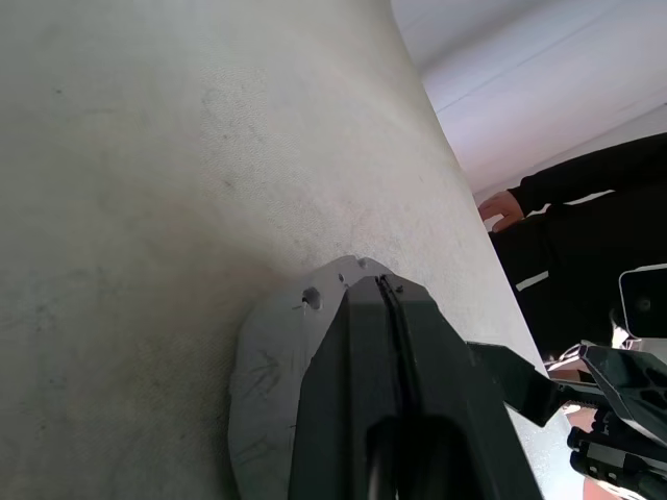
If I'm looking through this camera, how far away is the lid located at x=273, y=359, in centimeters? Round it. 11 centimeters.
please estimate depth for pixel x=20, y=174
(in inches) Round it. 4 inches.
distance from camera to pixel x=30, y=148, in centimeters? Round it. 10 centimeters.
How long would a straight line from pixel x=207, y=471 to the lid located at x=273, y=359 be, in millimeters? 31 millimeters.
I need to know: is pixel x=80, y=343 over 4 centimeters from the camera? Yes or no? Yes.
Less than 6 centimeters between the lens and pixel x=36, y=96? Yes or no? No.
